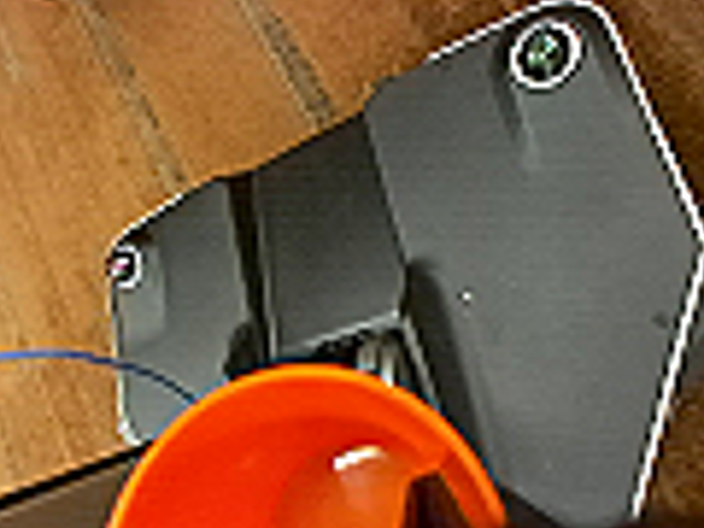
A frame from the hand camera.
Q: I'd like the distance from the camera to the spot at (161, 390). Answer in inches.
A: 23.9 inches from the camera.
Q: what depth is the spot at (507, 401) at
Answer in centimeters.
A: Its depth is about 42.0 centimeters.
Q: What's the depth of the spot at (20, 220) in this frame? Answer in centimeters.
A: Approximately 125.0 centimeters.
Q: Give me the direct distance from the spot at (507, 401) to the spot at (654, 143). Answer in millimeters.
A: The distance is about 234 millimeters.
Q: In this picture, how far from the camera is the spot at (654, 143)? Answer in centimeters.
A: Roughly 40.5 centimeters from the viewpoint.
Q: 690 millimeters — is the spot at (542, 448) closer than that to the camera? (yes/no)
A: Yes
